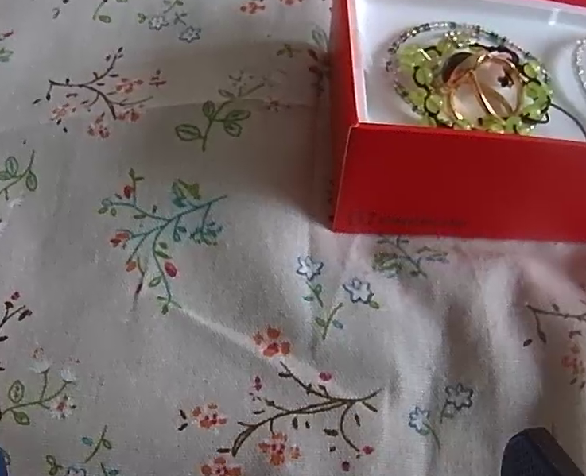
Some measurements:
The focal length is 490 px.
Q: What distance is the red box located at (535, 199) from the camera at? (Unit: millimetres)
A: 181
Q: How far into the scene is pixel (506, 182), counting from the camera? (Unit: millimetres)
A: 174
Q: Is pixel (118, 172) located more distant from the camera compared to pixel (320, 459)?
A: yes
